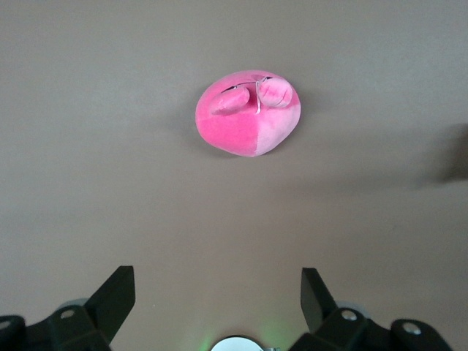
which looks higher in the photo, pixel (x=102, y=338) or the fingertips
The fingertips
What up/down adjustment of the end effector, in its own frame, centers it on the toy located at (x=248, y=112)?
14 cm up
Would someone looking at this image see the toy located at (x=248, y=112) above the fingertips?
Yes
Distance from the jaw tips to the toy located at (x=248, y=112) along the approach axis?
About 28 cm
